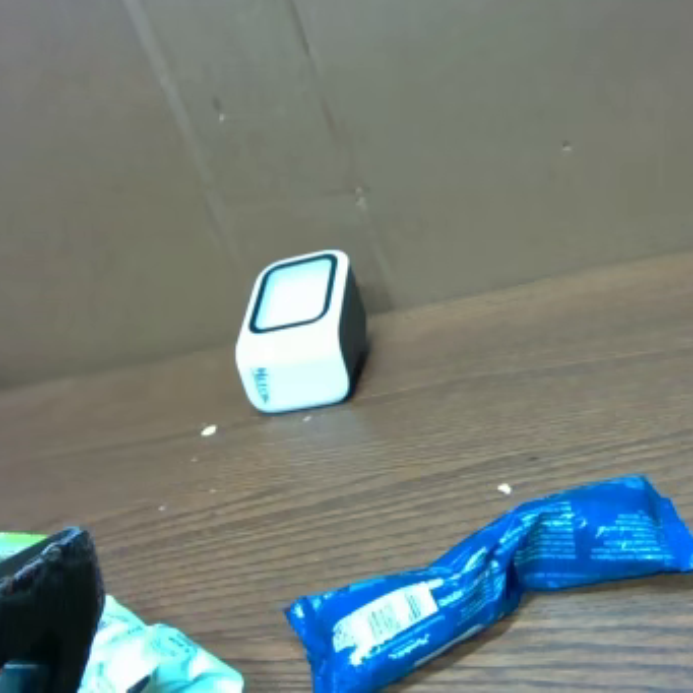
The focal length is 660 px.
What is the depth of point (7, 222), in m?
0.693
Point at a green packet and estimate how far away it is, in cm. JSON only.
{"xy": [147, 659], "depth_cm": 27.8}
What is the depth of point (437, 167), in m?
0.599
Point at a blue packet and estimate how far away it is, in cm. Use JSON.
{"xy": [598, 533], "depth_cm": 29.8}
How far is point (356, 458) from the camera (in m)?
0.455
